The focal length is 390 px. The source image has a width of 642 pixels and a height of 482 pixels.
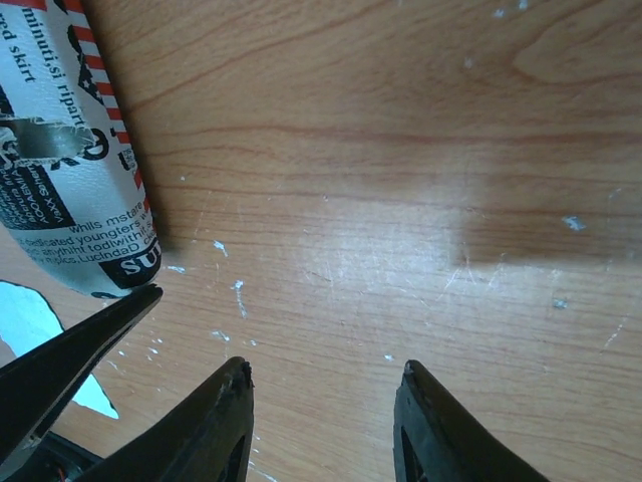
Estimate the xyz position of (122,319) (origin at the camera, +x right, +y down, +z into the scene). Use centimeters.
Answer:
(-7.2, 2.9, 14.1)

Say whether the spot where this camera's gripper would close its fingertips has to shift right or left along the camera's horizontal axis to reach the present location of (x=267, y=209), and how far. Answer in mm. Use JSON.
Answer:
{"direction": "left", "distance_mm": 19}

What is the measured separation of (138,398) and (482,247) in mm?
270

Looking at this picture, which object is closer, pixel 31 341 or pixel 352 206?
pixel 352 206

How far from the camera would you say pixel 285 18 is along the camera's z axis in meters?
0.097

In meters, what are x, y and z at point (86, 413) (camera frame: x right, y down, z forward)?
(-0.219, 0.163, 0.364)

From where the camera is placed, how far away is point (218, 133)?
0.125 meters

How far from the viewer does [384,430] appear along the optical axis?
0.526 feet

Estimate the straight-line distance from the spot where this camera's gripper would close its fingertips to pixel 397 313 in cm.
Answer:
4.0

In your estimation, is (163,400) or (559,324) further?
(163,400)

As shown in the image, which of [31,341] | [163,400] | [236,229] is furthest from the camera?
[31,341]

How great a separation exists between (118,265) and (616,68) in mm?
156

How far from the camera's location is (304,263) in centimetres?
13.5

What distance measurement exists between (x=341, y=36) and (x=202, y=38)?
44 mm

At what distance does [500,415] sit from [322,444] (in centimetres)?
9.5

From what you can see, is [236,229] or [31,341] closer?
[236,229]

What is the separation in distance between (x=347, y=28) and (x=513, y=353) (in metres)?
0.099

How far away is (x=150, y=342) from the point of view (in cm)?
22.3

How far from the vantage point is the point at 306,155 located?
0.113 metres

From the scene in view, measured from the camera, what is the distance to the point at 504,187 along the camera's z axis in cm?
9.2

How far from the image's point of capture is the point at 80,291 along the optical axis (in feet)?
0.517

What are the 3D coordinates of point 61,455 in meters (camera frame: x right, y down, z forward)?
(-0.307, 0.256, 0.460)

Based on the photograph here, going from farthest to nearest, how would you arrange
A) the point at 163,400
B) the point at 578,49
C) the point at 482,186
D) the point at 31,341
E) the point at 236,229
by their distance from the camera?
the point at 31,341 → the point at 163,400 → the point at 236,229 → the point at 482,186 → the point at 578,49

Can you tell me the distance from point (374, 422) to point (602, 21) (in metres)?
0.149

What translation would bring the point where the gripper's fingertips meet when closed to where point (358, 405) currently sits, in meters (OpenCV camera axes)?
(0.014, 0.035, 0.065)

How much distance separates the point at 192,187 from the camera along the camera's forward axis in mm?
143

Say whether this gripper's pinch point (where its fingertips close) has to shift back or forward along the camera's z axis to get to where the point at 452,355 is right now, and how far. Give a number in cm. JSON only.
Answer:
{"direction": "forward", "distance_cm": 2.9}
